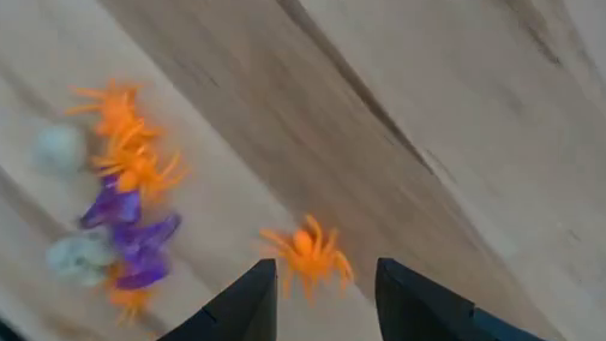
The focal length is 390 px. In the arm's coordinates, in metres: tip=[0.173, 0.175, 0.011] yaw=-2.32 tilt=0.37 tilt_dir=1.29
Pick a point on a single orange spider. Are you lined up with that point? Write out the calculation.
Single orange spider: at (307, 252)
Spot straight below the gripper: (348, 235)
Offset right in the image ≈ -0.014 m
Offset up in the image ≈ -0.009 m
Image right, in the arm's axes = (cos(yaw), sin(yaw)) = (cos(-2.32), sin(-2.32)) = (-0.681, -0.732)
Image up, in the arm's axes = (-sin(yaw), cos(yaw)) = (0.732, -0.681)
Move = offset right × image right + offset up × image up = -0.014 × (-0.681, -0.732) + (-0.009) × (0.732, -0.681) = (0.003, 0.016) m
New position = tip + move = (0.173, 0.175) + (0.003, 0.016) = (0.176, 0.191) m
Length of the move = √(0.003² + 0.016²) = 0.016 m
Lined up (within 0.02 m)? 0.016 < 0.02, so yes
